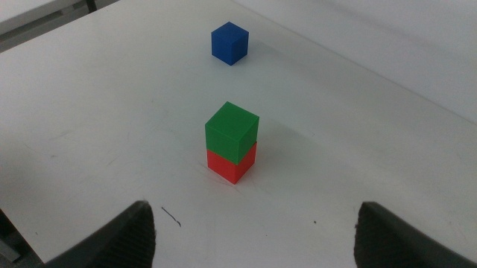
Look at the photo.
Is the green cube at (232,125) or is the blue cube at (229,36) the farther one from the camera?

The blue cube, I'd say.

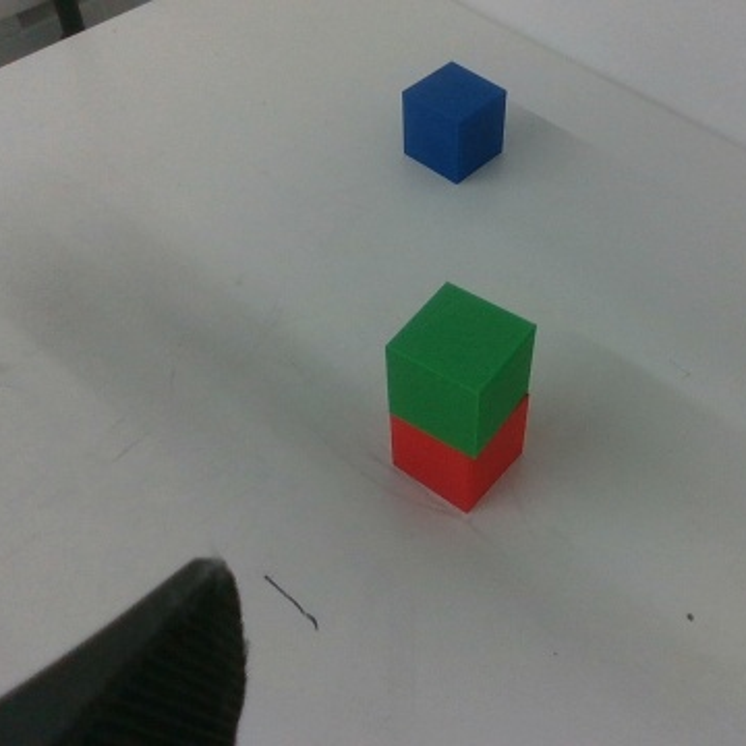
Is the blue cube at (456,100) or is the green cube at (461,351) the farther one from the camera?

The blue cube, I'd say.

